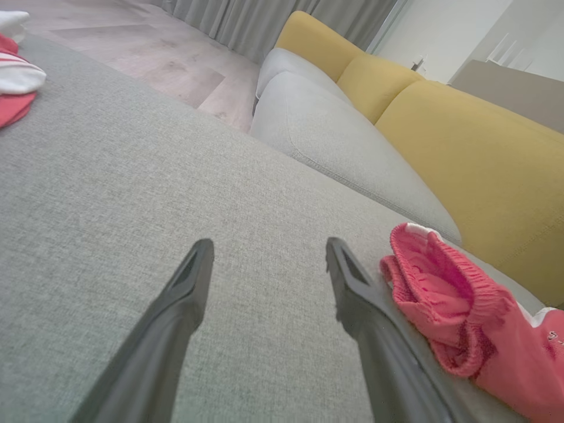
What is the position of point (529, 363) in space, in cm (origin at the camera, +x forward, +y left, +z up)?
(18.9, -16.7, -10.3)

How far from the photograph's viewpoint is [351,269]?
0.302ft

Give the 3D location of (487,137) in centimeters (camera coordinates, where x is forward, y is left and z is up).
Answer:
(90.6, -63.2, 22.6)

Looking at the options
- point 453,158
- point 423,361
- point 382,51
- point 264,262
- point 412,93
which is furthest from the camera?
point 382,51

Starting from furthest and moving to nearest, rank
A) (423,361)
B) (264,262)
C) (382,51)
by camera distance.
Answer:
(382,51) → (264,262) → (423,361)

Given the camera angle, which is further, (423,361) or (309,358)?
(309,358)

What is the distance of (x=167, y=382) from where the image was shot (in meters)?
0.060

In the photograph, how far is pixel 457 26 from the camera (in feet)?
6.250

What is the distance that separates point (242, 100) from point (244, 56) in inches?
69.93

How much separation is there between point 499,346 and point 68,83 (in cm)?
41.2

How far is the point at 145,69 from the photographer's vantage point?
56.92 inches

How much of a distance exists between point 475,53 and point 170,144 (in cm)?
200.7

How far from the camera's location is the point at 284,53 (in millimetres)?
2079

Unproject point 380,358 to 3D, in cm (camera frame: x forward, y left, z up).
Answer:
(6.7, -2.3, -3.5)

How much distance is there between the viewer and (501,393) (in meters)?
0.205

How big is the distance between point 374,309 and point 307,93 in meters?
1.099

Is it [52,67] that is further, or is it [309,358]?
[52,67]

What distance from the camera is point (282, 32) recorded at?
256.2cm

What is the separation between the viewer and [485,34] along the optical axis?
5.292ft

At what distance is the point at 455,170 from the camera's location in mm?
960

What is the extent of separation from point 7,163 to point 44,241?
0.205ft

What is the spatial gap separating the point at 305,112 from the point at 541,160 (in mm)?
610

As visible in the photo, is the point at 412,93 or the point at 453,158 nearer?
the point at 453,158
